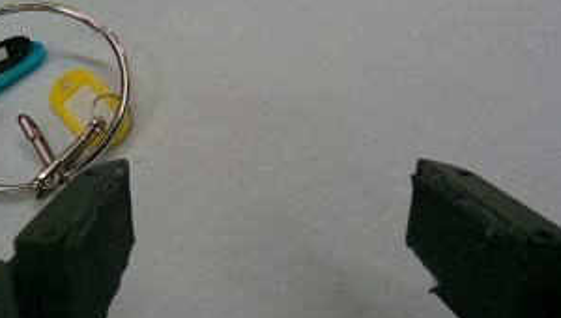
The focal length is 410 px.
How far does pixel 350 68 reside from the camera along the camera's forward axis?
0.183 meters

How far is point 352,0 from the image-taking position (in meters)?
0.211

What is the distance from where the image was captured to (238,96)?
0.567 feet

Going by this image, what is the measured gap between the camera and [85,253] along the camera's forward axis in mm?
66

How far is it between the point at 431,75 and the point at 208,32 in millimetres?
103

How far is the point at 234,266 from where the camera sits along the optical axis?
0.432 feet

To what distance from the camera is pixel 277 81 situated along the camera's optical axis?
17.8 cm

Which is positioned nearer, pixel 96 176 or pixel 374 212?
pixel 96 176

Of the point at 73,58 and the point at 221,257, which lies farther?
the point at 73,58

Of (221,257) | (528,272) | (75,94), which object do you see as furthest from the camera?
(75,94)

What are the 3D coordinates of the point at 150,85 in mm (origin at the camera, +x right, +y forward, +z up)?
(-58, 176, 33)

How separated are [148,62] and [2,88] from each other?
68 mm

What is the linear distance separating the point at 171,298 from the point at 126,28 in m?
0.138

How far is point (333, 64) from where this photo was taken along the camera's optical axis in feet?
0.605

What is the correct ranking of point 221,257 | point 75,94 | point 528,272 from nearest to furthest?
point 528,272 → point 221,257 → point 75,94

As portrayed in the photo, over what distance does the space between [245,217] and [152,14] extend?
0.416 ft

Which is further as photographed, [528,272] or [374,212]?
[374,212]

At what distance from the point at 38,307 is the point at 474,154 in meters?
0.150

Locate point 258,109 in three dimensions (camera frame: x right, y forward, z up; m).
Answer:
(-0.009, 0.169, 0.021)

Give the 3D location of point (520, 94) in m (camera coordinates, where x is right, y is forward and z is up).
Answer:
(0.097, 0.176, 0.026)

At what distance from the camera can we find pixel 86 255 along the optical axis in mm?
67

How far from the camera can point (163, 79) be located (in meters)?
0.178

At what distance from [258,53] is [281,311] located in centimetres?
11.5
